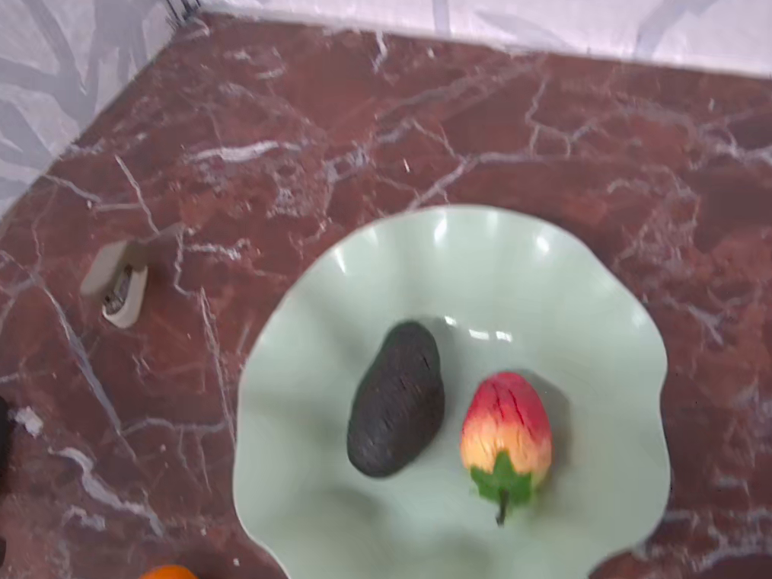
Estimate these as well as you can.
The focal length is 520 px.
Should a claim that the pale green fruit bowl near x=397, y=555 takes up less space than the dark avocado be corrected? yes
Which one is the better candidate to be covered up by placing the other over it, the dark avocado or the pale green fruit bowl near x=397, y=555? the dark avocado
